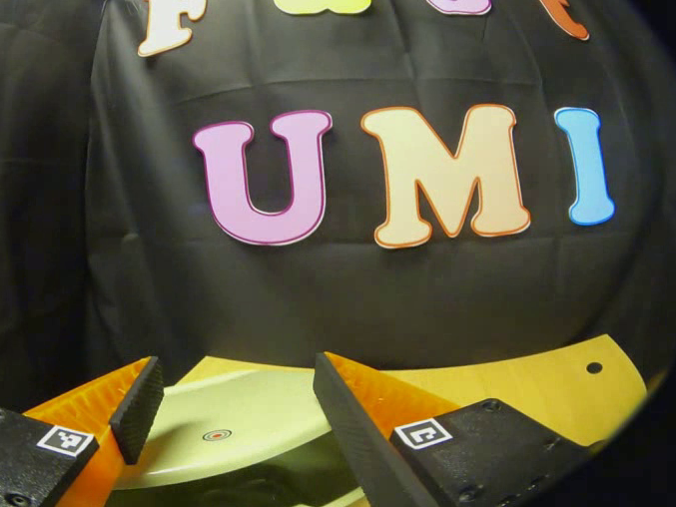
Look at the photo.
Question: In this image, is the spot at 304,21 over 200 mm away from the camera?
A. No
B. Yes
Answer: B

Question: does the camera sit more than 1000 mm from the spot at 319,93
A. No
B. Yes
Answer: A

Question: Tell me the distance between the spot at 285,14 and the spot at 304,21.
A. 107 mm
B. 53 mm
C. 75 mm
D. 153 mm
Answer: B

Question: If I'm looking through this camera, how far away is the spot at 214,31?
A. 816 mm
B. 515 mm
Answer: B

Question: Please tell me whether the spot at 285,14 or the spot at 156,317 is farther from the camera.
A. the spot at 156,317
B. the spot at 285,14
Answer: A

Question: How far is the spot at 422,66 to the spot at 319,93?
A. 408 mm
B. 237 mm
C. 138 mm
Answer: B

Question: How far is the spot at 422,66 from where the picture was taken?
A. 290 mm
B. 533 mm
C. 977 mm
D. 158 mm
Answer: B

